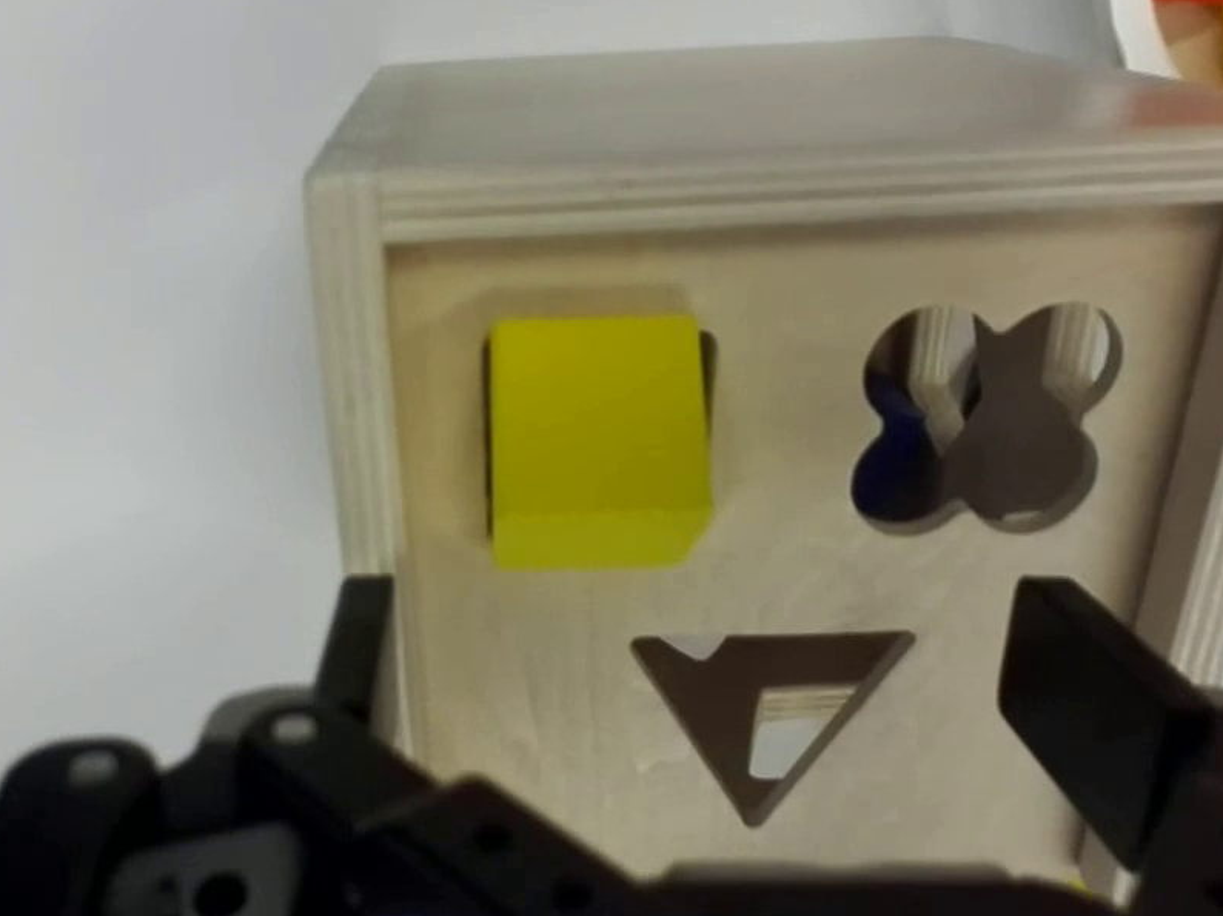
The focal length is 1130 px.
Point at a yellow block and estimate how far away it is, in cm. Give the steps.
Pixel: (601, 431)
Edges: (596, 314), (601, 568)
Apparent size = √((601 - 596)² + (568 - 314)²) = 254 px
Real size ≈ 3.7 cm
Distance from the camera = focal length × real size / apparent size = 1130 × 3.7 / 254 = 16.5 cm
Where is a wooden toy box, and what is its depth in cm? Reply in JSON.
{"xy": [538, 732], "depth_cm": 19.6}
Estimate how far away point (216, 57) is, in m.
0.271
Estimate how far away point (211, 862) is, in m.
0.112
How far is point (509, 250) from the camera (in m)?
0.154
